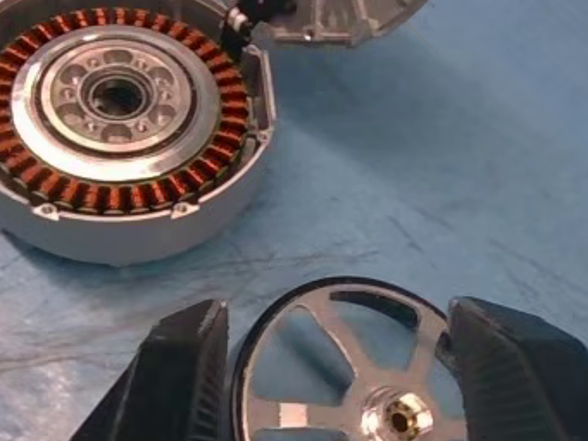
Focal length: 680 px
Comparing point x=368, y=173 with the motor housing seen at x=114, y=109, the nearer to the camera is the motor housing seen at x=114, y=109.
Of the two, point x=133, y=422 and point x=516, y=229, the one nearest the camera is point x=133, y=422.
Along the camera's viewing axis, point x=90, y=319 is 0.228 m out.
Point x=276, y=37 is at a depth of 0.243 m.
